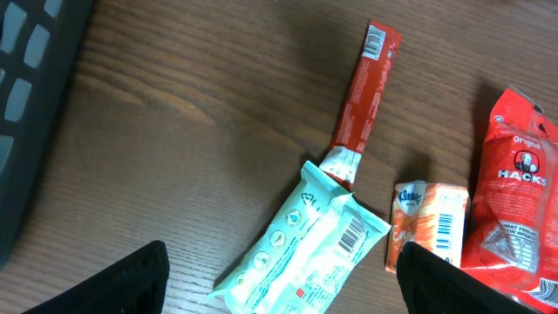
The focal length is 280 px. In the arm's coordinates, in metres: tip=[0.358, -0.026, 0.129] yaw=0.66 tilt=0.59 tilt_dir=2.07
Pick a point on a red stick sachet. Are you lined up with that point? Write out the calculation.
Red stick sachet: pixel (359, 96)
Spot straight below the gripper: (261, 219)
Offset right in the picture ≈ 0.080 m
Offset up in the picture ≈ 0.103 m
Picture right, in the arm's axes = (cos(yaw), sin(yaw)) = (cos(0.66), sin(0.66)) = (0.790, 0.613)
Picture up, in the arm's axes = (-sin(yaw), cos(yaw)) = (-0.613, 0.790)
Move = offset right * picture right + offset up * picture up = 0.080 * (0.790, 0.613) + 0.103 * (-0.613, 0.790) = (0.000, 0.130) m
Goal = tip + move = (0.358, -0.026) + (0.000, 0.130) = (0.358, 0.104) m
Length of the move = sqrt(0.000^2 + 0.130^2) = 0.130 m
Lined up (within 0.02 m)? 0.130 >= 0.02, so no
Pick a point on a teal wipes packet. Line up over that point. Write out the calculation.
Teal wipes packet: pixel (304, 240)
Spot straight below the gripper: (261, 219)
Offset right in the picture ≈ 0.032 m
Offset up in the picture ≈ -0.013 m
Picture right, in the arm's axes = (cos(yaw), sin(yaw)) = (cos(0.66), sin(0.66)) = (0.790, 0.613)
Picture up, in the arm's axes = (-sin(yaw), cos(yaw)) = (-0.613, 0.790)
Move = offset right * picture right + offset up * picture up = 0.032 * (0.790, 0.613) + (-0.013) * (-0.613, 0.790) = (0.033, 0.009) m
Goal = tip + move = (0.358, -0.026) + (0.033, 0.009) = (0.391, -0.017) m
Length of the move = sqrt(0.033^2 + 0.009^2) = 0.034 m
Lined up before moving (within 0.02 m)? 0.034 >= 0.02, so no
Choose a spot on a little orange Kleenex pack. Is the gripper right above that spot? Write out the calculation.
Little orange Kleenex pack: pixel (427, 222)
Spot straight below the gripper: (261, 219)
Offset right in the picture ≈ 0.113 m
Offset up in the picture ≈ 0.002 m
Picture right, in the arm's axes = (cos(yaw), sin(yaw)) = (cos(0.66), sin(0.66)) = (0.790, 0.613)
Picture up, in the arm's axes = (-sin(yaw), cos(yaw)) = (-0.613, 0.790)
Move = offset right * picture right + offset up * picture up = 0.113 * (0.790, 0.613) + 0.002 * (-0.613, 0.790) = (0.088, 0.071) m
Goal = tip + move = (0.358, -0.026) + (0.088, 0.071) = (0.446, 0.045) m
Length of the move = sqrt(0.088^2 + 0.071^2) = 0.113 m
Lined up (within 0.02 m)? 0.113 >= 0.02, so no
